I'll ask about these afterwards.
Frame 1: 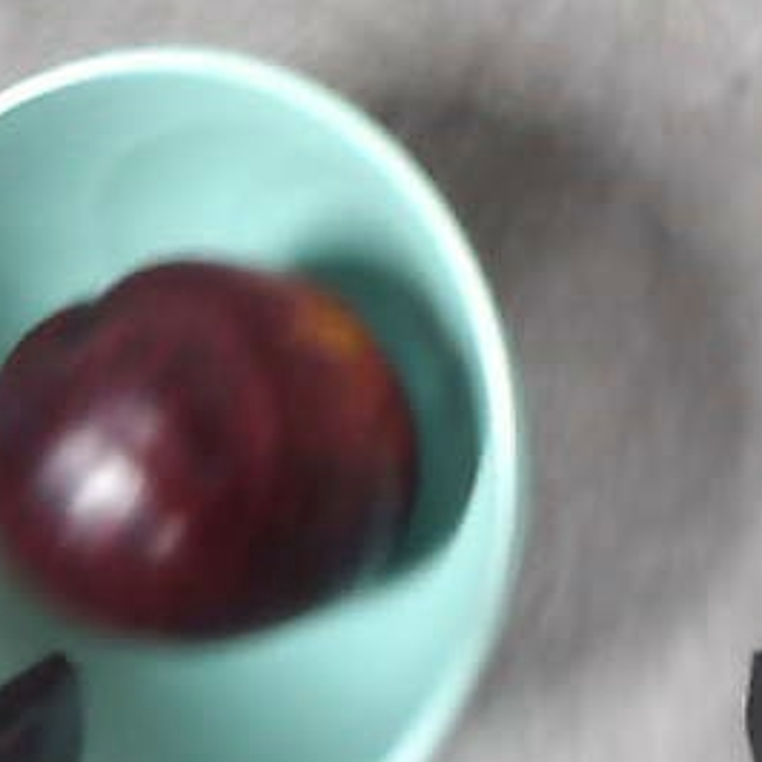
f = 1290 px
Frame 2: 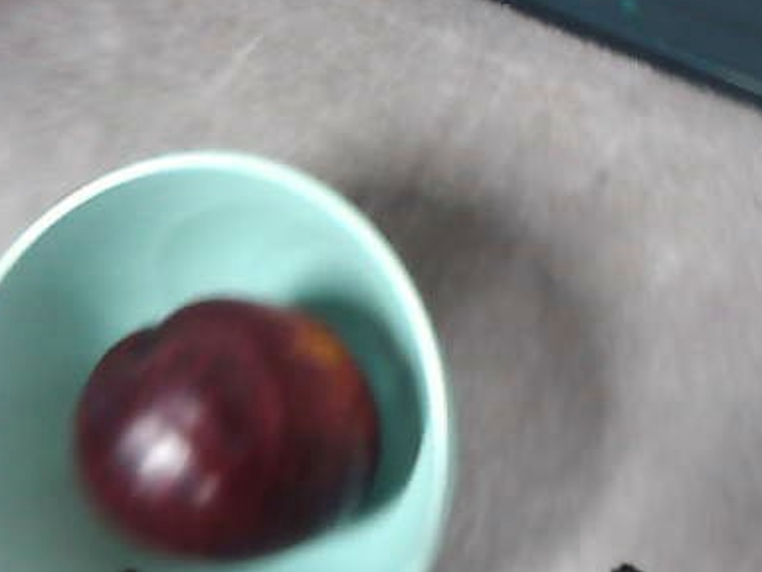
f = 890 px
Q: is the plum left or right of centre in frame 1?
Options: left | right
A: left
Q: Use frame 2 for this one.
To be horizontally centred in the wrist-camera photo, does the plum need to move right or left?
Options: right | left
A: right
